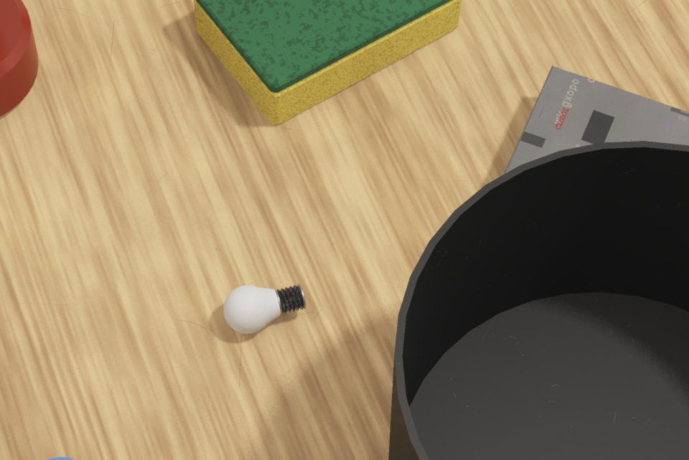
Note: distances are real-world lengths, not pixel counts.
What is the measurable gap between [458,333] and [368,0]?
6.98 inches

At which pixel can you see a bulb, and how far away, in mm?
(260, 306), 724 mm

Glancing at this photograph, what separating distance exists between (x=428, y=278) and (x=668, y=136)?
18.5 centimetres

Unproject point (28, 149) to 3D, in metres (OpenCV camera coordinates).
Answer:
(-0.151, -0.038, 0.788)

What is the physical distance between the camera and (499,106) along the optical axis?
31.86 inches

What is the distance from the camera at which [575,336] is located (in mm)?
737

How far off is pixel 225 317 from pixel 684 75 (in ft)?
0.878

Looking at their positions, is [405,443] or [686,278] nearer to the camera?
[405,443]

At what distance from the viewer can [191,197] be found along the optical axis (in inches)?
30.56

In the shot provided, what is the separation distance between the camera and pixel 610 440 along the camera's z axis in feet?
2.331

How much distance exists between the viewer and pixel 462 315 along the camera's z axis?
71.7 centimetres

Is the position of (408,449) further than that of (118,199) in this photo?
No

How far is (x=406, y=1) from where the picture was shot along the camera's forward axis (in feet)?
2.627

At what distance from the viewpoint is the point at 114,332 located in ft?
2.418

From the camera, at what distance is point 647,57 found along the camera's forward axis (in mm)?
828

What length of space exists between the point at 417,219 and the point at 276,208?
66 mm

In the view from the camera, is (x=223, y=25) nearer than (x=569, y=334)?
No

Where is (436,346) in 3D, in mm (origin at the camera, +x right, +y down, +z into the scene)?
(40, 51, 713)
